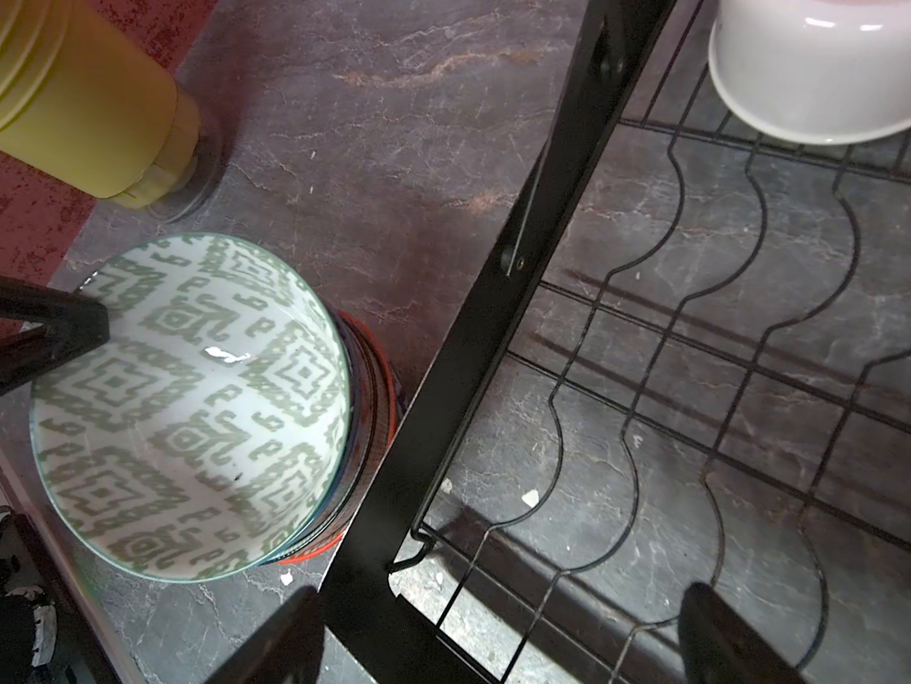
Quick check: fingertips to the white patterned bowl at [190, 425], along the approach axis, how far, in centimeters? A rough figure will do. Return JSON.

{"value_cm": 11}

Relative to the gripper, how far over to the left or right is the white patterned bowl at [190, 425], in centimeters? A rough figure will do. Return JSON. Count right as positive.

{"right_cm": -14}

